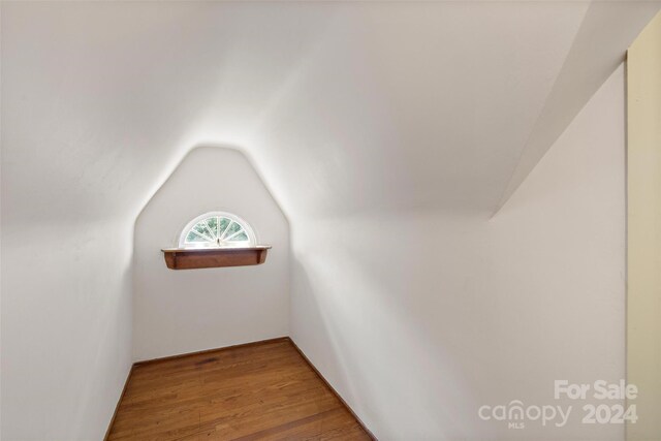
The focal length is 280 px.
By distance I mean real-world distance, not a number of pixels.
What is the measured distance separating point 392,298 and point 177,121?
5.17 ft

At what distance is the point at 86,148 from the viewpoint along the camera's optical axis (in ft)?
3.06

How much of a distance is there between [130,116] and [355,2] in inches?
34.9

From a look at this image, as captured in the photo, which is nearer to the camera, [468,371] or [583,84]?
[583,84]

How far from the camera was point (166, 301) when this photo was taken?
284 centimetres

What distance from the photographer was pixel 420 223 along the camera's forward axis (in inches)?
56.8

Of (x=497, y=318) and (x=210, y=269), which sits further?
(x=210, y=269)

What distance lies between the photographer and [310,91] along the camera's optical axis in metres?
1.30

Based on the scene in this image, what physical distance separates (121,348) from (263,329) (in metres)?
1.40

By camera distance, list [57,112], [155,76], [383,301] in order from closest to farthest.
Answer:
1. [57,112]
2. [155,76]
3. [383,301]

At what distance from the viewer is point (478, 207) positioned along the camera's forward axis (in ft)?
3.77

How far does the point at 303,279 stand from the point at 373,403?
140 cm

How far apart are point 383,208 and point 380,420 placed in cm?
133

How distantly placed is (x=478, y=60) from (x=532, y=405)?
117cm

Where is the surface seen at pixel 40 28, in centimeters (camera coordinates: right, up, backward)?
(-59, 39, -57)

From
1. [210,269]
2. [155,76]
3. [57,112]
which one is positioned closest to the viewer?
[57,112]

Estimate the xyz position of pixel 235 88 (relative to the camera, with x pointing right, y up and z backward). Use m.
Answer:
(-0.50, 0.71, -1.51)

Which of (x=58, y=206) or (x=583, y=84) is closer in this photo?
(x=583, y=84)

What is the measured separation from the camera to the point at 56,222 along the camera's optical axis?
3.43 feet

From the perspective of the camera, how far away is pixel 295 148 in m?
1.86

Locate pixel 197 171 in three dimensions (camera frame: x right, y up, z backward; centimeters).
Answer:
(-139, 51, -295)

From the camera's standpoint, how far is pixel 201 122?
2012mm

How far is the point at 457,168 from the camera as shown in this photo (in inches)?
43.9
